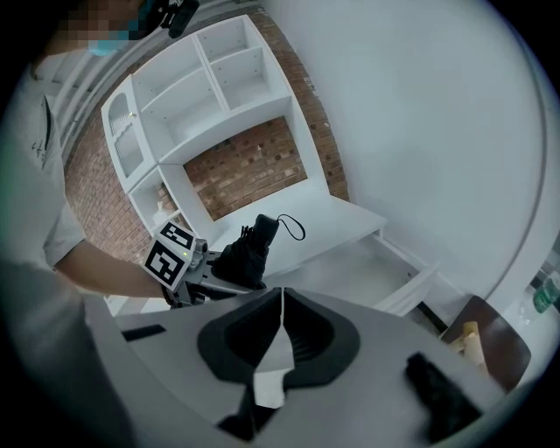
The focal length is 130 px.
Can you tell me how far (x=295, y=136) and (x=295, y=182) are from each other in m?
0.320

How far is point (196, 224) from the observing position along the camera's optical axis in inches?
25.06

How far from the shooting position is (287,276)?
1.502 feet

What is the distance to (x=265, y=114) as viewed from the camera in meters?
0.567

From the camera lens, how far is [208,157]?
0.761 m

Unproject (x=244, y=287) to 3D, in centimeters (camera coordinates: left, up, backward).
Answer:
(6.2, -10.6, -20.2)

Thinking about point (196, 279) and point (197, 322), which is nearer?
point (197, 322)

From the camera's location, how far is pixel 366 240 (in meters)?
0.392

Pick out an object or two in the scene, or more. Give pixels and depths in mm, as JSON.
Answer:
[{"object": "umbrella", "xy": [250, 248], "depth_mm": 210}, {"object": "drawer", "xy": [373, 268], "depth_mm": 341}]

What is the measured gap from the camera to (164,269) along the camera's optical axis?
0.469 feet

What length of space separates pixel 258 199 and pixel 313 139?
1.898 feet

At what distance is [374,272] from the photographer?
32.8 cm

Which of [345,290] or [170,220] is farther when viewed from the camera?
[345,290]

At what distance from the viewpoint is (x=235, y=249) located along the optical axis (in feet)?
0.709

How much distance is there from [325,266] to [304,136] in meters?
0.589

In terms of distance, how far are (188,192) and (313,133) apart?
897 mm

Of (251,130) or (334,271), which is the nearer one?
(334,271)

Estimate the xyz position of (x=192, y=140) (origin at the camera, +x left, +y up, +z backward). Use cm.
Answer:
(40.5, 37.6, -47.4)
